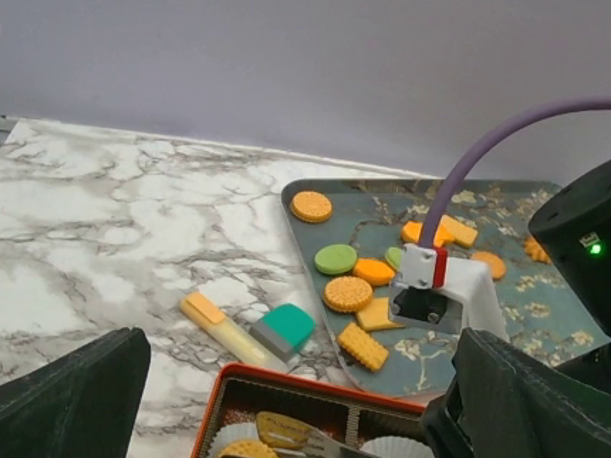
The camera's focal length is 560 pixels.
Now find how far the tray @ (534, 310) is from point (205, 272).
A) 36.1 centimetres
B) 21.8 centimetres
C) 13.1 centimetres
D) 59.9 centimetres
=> A
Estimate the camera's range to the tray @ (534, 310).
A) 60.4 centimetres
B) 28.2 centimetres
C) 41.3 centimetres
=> A
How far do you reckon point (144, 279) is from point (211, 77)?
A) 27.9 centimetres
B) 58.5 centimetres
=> A
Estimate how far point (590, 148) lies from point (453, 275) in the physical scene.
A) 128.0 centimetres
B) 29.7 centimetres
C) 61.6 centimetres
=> C
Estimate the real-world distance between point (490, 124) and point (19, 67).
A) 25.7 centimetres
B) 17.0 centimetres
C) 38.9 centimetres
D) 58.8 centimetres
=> D
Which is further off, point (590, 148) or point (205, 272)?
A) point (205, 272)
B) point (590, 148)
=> B
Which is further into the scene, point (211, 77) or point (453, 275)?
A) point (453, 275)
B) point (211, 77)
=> B
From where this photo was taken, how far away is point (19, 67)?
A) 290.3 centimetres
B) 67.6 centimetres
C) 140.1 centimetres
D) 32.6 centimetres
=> B
